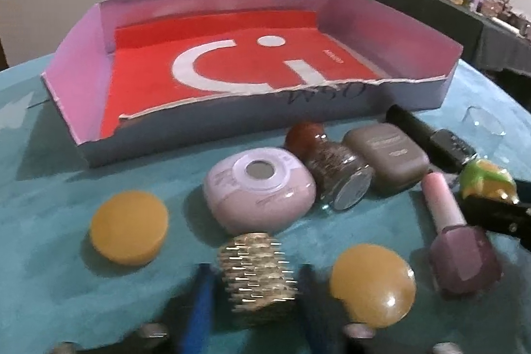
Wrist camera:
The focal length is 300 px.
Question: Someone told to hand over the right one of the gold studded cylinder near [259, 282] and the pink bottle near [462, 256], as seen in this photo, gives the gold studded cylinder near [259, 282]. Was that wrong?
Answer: yes

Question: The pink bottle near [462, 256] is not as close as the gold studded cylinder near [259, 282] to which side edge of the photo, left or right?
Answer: left

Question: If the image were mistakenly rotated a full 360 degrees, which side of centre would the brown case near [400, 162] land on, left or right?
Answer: right

